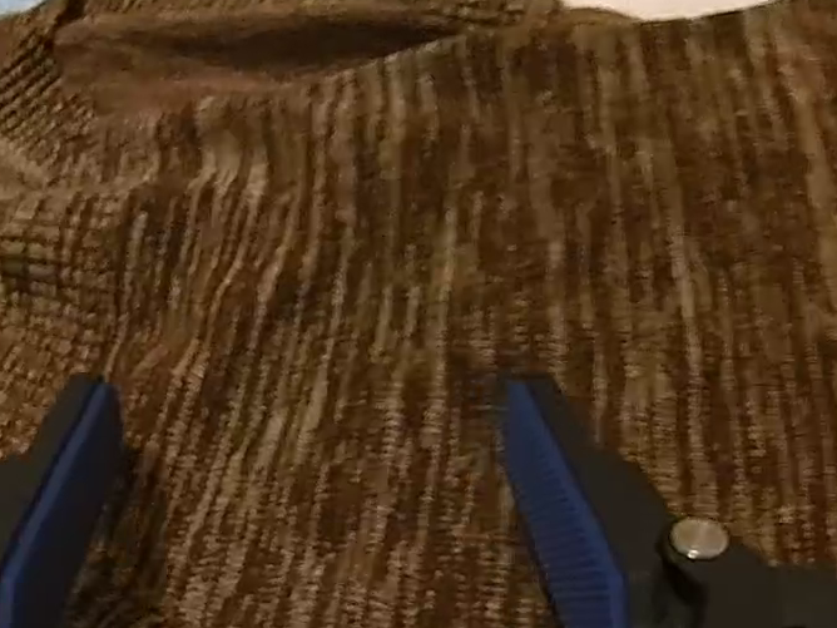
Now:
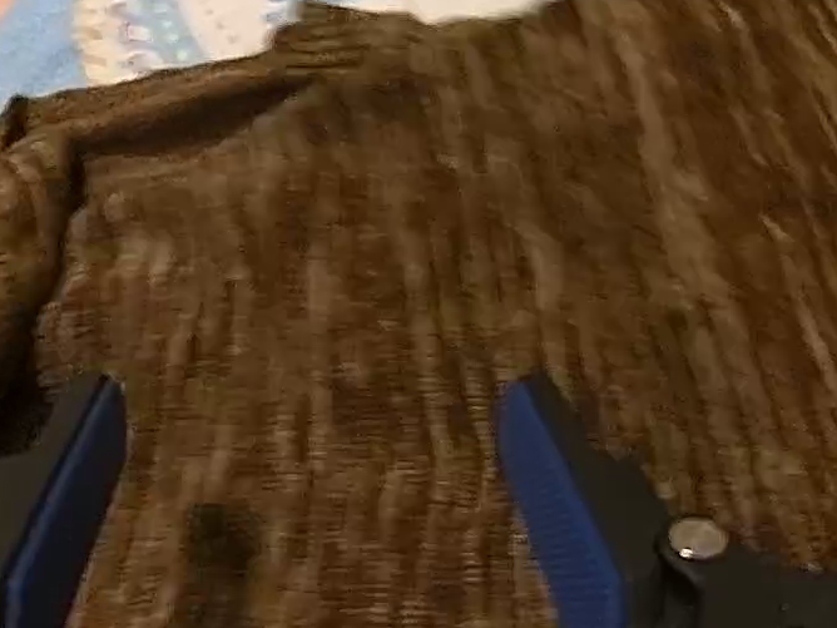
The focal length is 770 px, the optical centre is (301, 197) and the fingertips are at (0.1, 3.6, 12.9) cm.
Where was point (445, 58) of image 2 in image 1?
[607, 41]
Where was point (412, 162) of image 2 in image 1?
[561, 136]
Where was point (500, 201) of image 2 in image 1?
[649, 198]
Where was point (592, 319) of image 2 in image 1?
[735, 333]
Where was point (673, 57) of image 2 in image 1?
[835, 102]
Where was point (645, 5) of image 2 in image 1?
[812, 47]
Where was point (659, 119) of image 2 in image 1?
[822, 158]
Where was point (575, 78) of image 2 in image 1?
[739, 97]
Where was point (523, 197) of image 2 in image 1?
[673, 200]
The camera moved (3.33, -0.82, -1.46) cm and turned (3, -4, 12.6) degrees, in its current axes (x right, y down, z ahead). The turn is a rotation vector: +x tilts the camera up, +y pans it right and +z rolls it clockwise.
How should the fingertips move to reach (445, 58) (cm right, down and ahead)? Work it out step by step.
Match in image 1: (607, 41)
Lens distortion: significant, but it mostly cancels in the depth
Without the rotation = (607, 41) rotated by (-3, 4, -12.6) degrees = (628, 9)
Parallax in x = 628 - 445 = 183 px
Pixels from centre = 628 - 301 = 327 px
Depth = (focal length · move right - pixels from centre · move ahead) / parallax = (770 · 3.33 - 327 · (-1.46)) / 183 = (2564.1 - (-477.42)) / 183 = 3041.52 / 183 = 16.6 cm
Right of the camera = (x - centre x) · depth / focal length = (445 - 301) · 16.6 / 770 = 3.1 cm
Down from the camera = (y - centre y) · depth / focal length = (58 - 197) · 16.6 / 770 = -3.0 cm
From the fingertips = (right, down, depth) - fingertips = (3.1, -3.0, 16.6) - (0.1, 3.6, 12.9) = (3.0, -6.6, 3.7) cm
If I closed now, would that point be between the fingertips? no
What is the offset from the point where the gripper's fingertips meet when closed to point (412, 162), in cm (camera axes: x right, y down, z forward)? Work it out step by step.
Match in image 1: (561, 136)
Lens distortion: small
Without the rotation = (561, 136) rotated by (-3, 4, -12.6) degrees = (605, 113)
Parallax in x = 605 - 412 = 193 px
Pixels from centre = 605 - 301 = 304 px
Depth = (focal length · move right - pixels from centre · move ahead) / parallax = (770 · 3.33 - 304 · (-1.46)) / 193 = (2564.1 - (-443.84)) / 193 = 3007.94 / 193 = 15.6 cm
Right of the camera = (x - centre x) · depth / focal length = (412 - 301) · 15.6 / 770 = 2.2 cm
Down from the camera = (y - centre y) · depth / focal length = (162 - 197) · 15.6 / 770 = -0.7 cm
From the fingertips = (right, down, depth) - fingertips = (2.2, -0.7, 15.6) - (0.1, 3.6, 12.9) = (2.1, -4.3, 2.7) cm
If I closed now, would that point be between the fingertips? no
